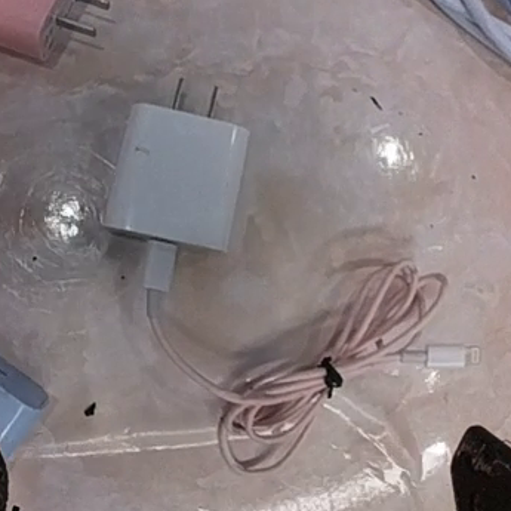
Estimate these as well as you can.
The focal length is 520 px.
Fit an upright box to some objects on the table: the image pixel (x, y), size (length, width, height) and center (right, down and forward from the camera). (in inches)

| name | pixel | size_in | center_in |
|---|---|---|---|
| white charger | [179, 174] | [5.7, 4.4, 1.0] | [0.6, 0.2, 7.3] |
| white cable | [265, 418] | [4.5, 3.8, 0.7] | [1.0, 1.0, 7.6] |

